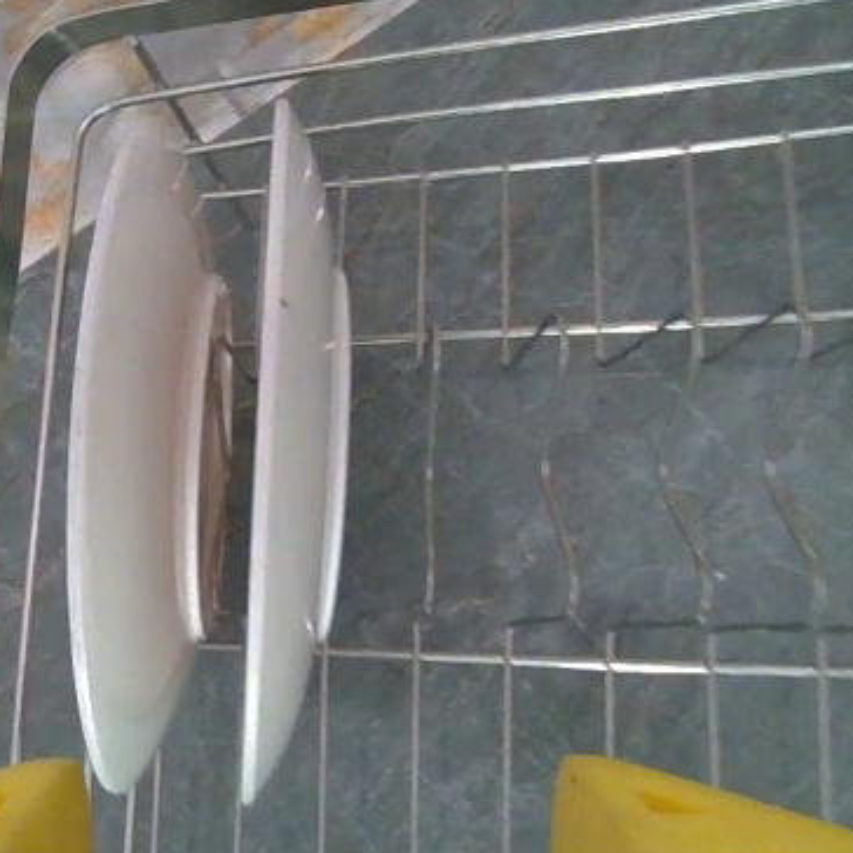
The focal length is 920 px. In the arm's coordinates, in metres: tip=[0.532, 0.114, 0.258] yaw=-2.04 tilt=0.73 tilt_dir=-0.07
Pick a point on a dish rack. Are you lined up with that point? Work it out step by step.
Dish rack: pixel (706, 451)
Going straight down, the gripper lands at: (547, 697)
Offset right in the image ≈ 0.058 m
Offset up in the image ≈ 0.081 m
Image right, in the arm's axes = (cos(yaw), sin(yaw)) = (cos(-2.04), sin(-2.04)) = (-0.452, -0.892)
Image up, in the arm's axes = (-sin(yaw), cos(yaw)) = (0.892, -0.452)
Move = offset right · image right + offset up · image up = 0.058 · (-0.452, -0.892) + 0.081 · (0.892, -0.452) = (0.046, -0.088) m
New position = tip + move = (0.532, 0.114) + (0.046, -0.088) = (0.578, 0.026) m
Length of the move = √(0.046² + (-0.088)²) = 0.099 m
Lined up (within 0.02 m)? 0.099 ≥ 0.02, so no
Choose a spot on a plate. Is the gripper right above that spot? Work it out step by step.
Plate: pixel (148, 439)
Going straight down, the gripper lands at: (547, 697)
Offset right in the image ≈ -0.067 m
Offset up in the image ≈ 0.060 m
Image right, in the arm's axes = (cos(yaw), sin(yaw)) = (cos(-2.04), sin(-2.04)) = (-0.452, -0.892)
Image up, in the arm's axes = (-sin(yaw), cos(yaw)) = (0.892, -0.452)
Move = offset right · image right + offset up · image up = -0.067 · (-0.452, -0.892) + 0.060 · (0.892, -0.452) = (0.084, 0.033) m
New position = tip + move = (0.532, 0.114) + (0.084, 0.033) = (0.616, 0.147) m
Length of the move = √(0.084² + 0.033²) = 0.090 m
Lined up (within 0.02 m)? 0.090 ≥ 0.02, so no
